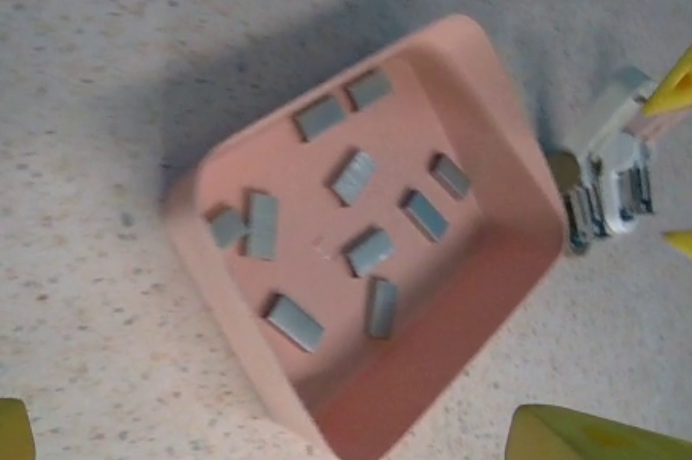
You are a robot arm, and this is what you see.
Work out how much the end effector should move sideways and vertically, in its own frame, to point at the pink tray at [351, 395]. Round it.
Right by 4 cm / down by 12 cm
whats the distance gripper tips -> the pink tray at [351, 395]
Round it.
Approx. 19 cm
